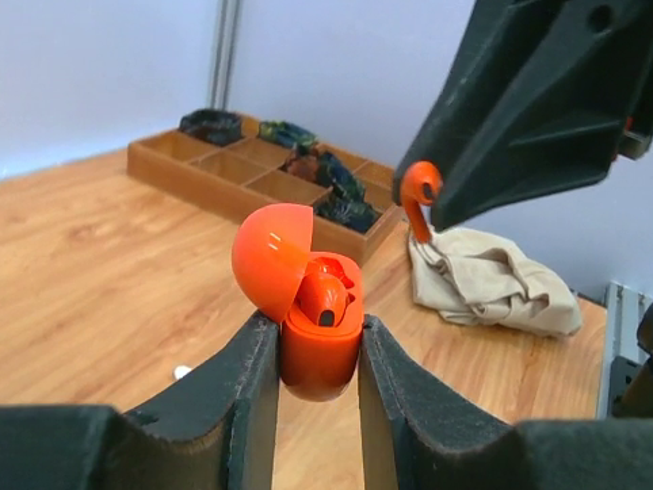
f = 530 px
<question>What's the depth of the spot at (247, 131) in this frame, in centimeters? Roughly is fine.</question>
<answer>90 centimeters</answer>
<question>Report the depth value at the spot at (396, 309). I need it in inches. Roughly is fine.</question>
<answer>23 inches</answer>
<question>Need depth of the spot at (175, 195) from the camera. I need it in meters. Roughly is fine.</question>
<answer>0.70 meters</answer>
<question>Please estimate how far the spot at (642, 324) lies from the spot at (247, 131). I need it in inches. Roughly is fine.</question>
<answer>26 inches</answer>
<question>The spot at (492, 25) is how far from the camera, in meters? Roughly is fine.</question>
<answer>0.19 meters</answer>
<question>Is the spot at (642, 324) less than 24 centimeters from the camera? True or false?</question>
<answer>False</answer>
